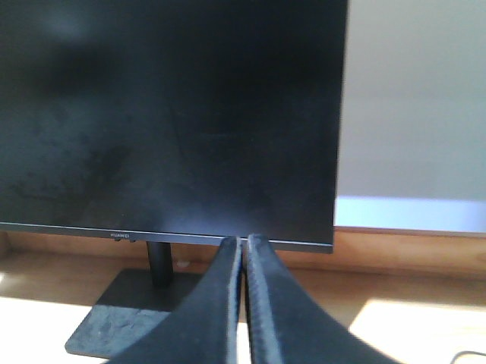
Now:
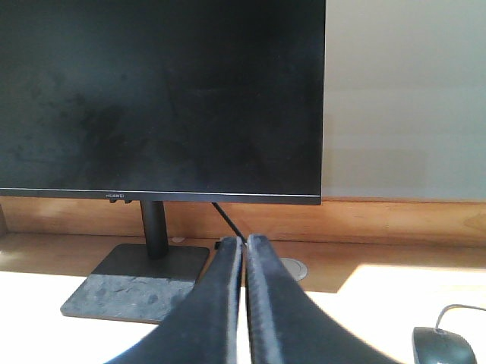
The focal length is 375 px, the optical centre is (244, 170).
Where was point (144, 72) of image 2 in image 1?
[151, 114]
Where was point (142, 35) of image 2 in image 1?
[149, 77]
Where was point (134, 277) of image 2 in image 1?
[139, 310]
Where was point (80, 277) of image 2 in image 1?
[85, 306]
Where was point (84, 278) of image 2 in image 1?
[89, 309]
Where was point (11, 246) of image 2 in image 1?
[14, 267]
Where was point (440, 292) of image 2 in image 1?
[452, 335]
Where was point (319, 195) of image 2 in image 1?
[332, 244]
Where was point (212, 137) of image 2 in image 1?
[221, 182]
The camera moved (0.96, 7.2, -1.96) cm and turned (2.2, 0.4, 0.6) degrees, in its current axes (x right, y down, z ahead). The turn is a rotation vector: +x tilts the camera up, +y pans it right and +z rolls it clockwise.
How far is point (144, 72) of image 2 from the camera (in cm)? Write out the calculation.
Match in image 1: (151, 114)
Lens distortion: small
With the camera's turn undone = (151, 114) rotated by (-2.2, -0.4, -0.6) degrees = (148, 130)
Disparity in y = 130 − 72 = 58 px
Pixels from centre = 130 − 170 = -40 px
Depth = (focal length × move down − pixels from centre × move ahead) / disparity = (375 × 7.2 − (-40) × (-1.96)) / 58 = (2700 − 78.4) / 58 = 2621.6 / 58 = 45.2 cm
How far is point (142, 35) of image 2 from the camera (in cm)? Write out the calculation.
Match in image 1: (149, 77)
Lens distortion: small
With the camera's turn undone = (149, 77) rotated by (-2.2, -0.4, -0.6) degrees = (146, 93)
Disparity in y = 93 − 35 = 58 px
Pixels from centre = 93 − 170 = -77 px
Depth = (focal length × move down − pixels from centre × move ahead) / disparity = (375 × 7.2 − (-77) × (-1.96)) / 58 = (2700 − 150.92) / 58 = 2549.08 / 58 = 43.9 cm
